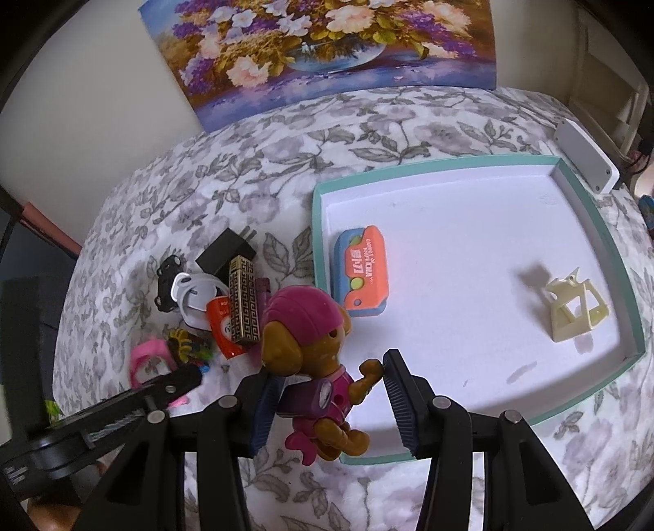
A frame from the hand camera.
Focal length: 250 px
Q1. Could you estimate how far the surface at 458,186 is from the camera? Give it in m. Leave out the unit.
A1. 0.212

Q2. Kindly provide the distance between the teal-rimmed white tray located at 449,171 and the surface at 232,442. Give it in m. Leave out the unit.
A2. 0.259

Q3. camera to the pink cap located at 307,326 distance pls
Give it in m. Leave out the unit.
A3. 0.093

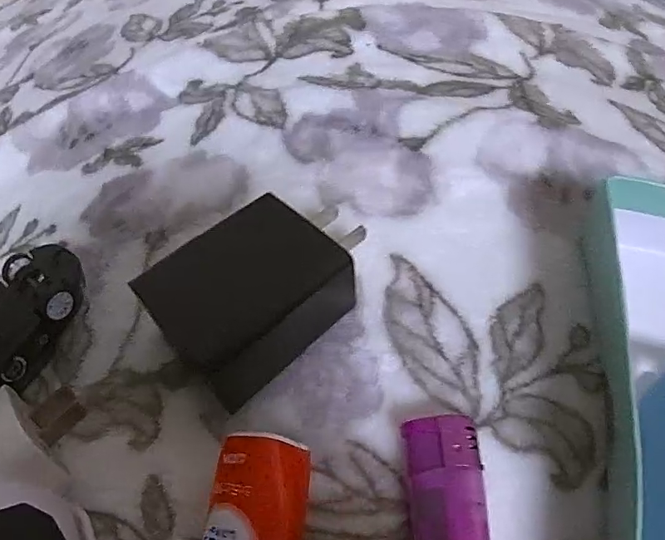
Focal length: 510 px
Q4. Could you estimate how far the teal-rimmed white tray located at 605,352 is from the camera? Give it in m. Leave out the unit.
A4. 0.131

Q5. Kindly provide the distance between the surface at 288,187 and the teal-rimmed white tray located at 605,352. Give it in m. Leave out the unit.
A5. 0.118

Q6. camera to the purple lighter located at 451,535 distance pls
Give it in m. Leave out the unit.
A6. 0.108

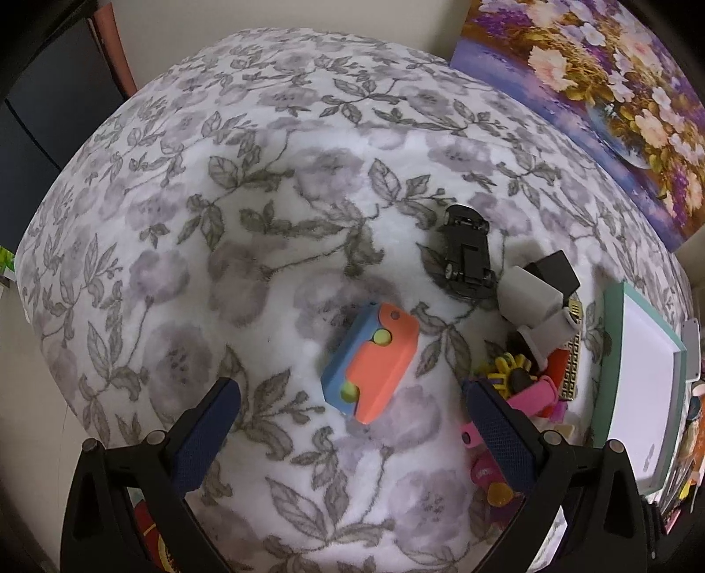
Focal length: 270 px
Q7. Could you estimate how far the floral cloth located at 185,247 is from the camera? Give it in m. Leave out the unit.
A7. 0.182

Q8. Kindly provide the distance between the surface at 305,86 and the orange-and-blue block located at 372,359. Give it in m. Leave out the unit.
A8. 0.319

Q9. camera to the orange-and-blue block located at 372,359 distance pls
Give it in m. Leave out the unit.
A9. 0.149

